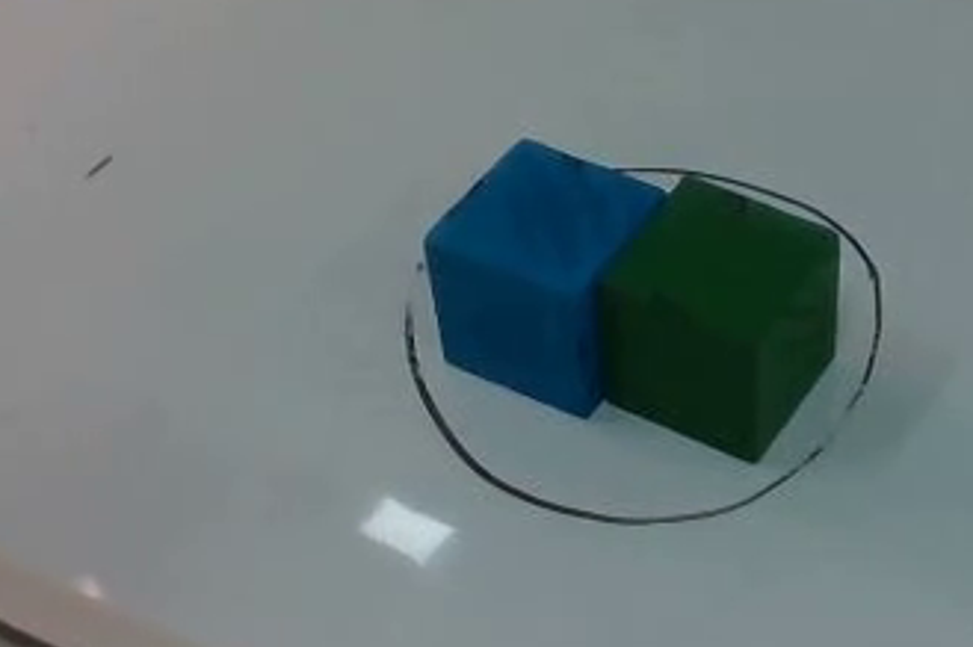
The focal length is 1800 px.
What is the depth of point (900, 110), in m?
0.608
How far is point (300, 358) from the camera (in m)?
0.534
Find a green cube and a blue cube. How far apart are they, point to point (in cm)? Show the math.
Green cube: pixel (717, 308), depth ≈ 47.1 cm
Blue cube: pixel (527, 243), depth ≈ 48.7 cm
Gap in the image plane ≈ 5.5 cm
Depth gap = 48.7 − 47.1 = 1.6 cm
Distance = √(gap in the image plane² + depth gap²) = √(5.5² + 1.6²) = 5.7 cm
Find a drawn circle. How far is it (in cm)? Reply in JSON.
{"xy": [468, 456], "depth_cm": 50.6}
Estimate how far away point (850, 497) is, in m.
0.495
